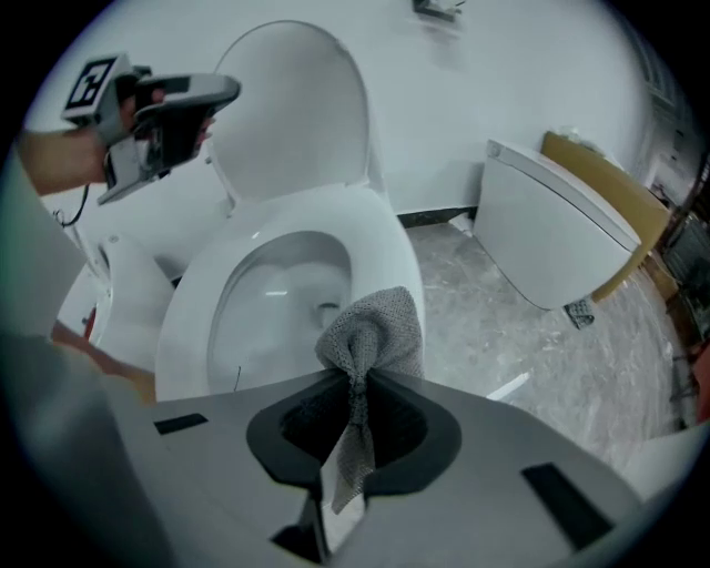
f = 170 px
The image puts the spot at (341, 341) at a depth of 10 cm.
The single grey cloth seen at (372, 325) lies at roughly 11 cm from the camera.
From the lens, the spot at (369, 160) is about 30 cm away.
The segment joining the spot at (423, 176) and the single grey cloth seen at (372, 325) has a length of 87 cm.
